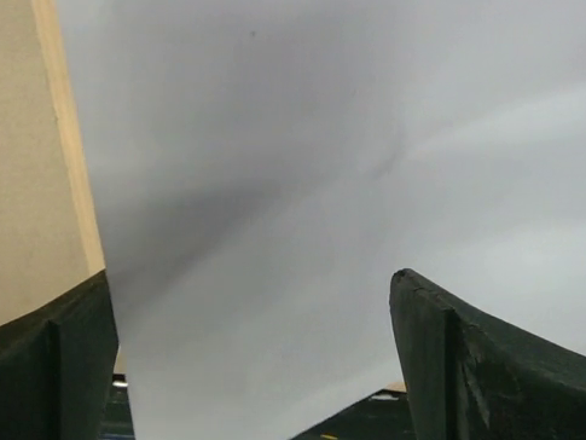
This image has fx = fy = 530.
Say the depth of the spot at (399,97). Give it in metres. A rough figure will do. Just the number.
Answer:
0.20
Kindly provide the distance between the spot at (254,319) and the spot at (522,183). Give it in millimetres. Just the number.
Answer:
126
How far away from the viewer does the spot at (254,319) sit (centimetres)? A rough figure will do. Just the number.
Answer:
23
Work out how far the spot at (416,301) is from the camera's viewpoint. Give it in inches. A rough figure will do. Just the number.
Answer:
5
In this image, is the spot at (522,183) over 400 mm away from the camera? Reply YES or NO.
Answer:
NO
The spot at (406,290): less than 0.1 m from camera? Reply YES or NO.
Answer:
NO
